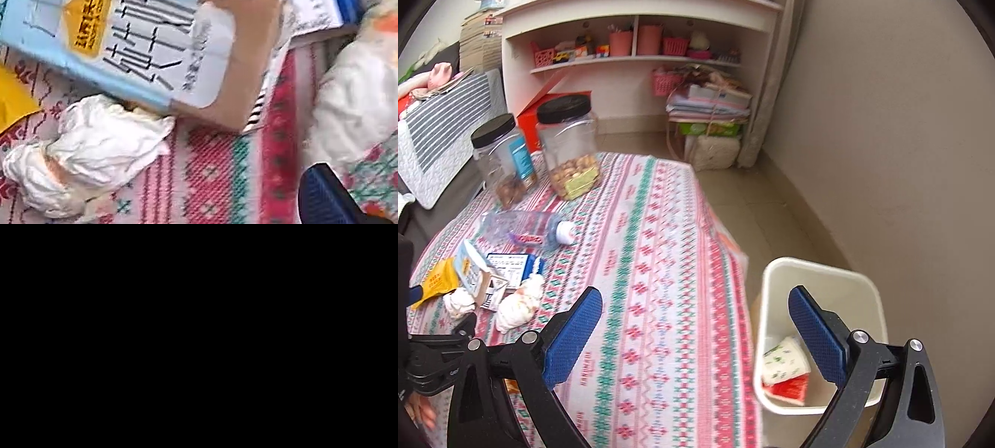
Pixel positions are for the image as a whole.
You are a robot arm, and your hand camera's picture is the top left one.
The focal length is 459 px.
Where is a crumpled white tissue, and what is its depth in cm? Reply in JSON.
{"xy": [86, 154], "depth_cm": 15.5}
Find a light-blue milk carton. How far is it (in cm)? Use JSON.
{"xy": [142, 43], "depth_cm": 16.7}
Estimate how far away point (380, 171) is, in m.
0.153
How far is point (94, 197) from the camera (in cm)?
16.6
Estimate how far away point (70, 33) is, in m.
0.185
